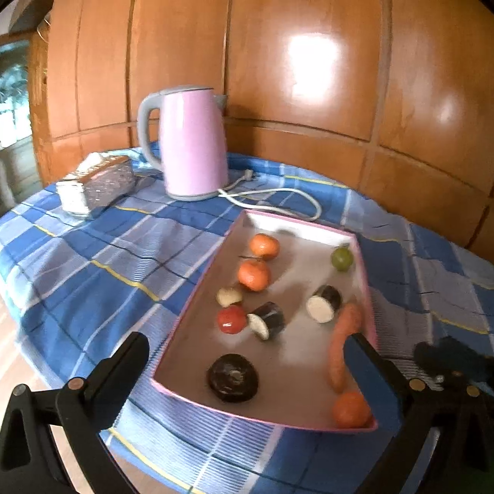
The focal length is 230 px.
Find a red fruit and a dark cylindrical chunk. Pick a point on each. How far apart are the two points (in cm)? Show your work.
Red fruit: at (231, 319), depth ≈ 22.0 cm
Dark cylindrical chunk: at (324, 302), depth ≈ 23.3 cm
Gap in the image plane ≈ 9.6 cm
Depth gap = 23.3 − 22.0 = 1.3 cm
Straight-line distance = √(gap in the image plane² + depth gap²) = √(9.6² + 1.3²) = 9.7 cm
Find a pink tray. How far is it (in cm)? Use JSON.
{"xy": [295, 395], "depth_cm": 18.4}
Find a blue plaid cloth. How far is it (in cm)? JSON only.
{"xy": [77, 285], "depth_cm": 26.9}
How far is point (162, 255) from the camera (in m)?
0.324
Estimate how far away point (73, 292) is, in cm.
25.9
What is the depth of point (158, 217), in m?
0.418
